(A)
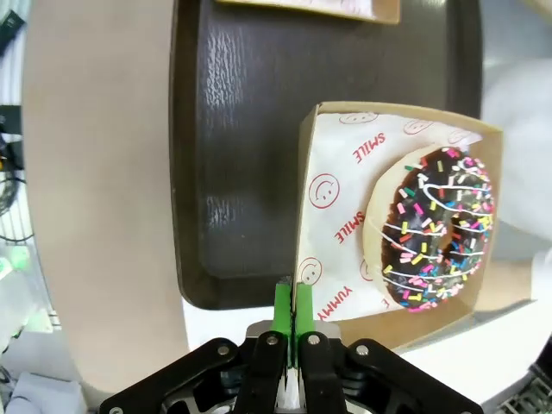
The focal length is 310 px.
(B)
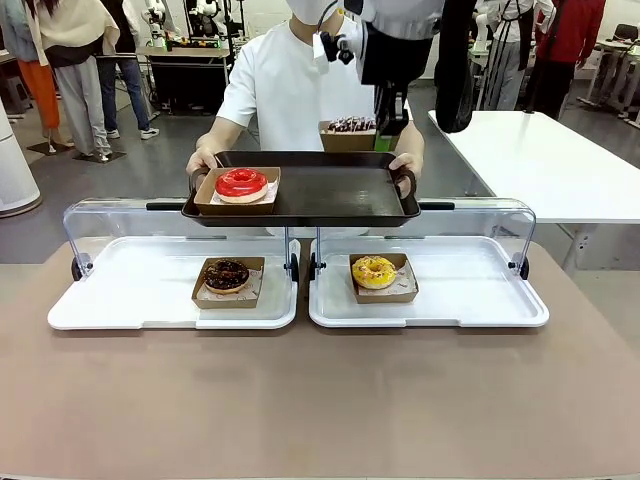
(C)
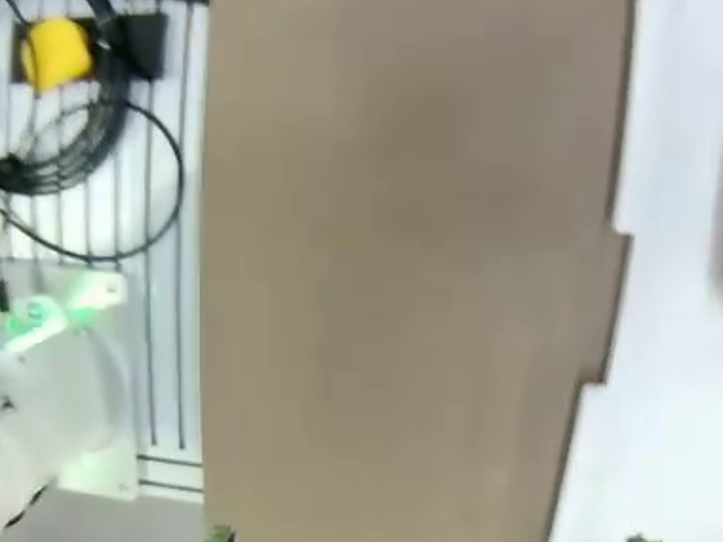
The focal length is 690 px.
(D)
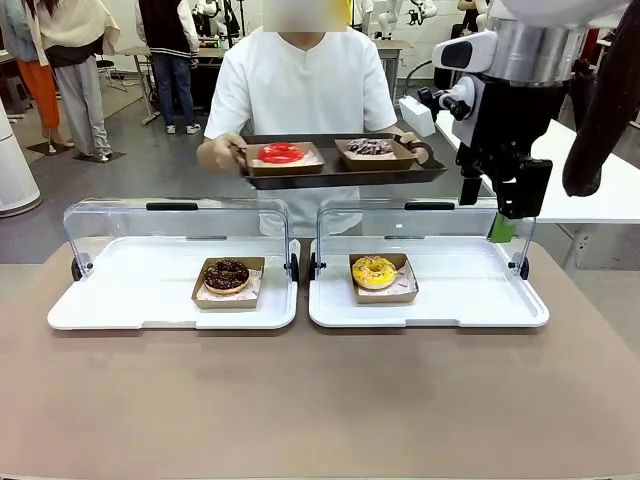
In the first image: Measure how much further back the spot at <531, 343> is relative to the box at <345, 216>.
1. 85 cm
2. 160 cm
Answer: 1
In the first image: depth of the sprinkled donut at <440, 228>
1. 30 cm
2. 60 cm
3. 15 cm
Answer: 3
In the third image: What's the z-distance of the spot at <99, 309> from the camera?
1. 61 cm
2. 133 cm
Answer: 1
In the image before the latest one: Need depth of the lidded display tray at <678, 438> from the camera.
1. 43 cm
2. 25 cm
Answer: 1
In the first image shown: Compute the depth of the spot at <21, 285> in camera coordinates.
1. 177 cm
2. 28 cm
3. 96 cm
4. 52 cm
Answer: 4
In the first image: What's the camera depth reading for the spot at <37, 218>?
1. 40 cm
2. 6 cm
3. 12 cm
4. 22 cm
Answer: 1
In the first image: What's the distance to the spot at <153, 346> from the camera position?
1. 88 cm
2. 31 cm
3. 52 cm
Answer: 3
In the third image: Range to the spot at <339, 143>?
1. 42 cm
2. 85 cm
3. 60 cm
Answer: 1
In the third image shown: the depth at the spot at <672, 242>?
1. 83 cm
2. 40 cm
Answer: 2
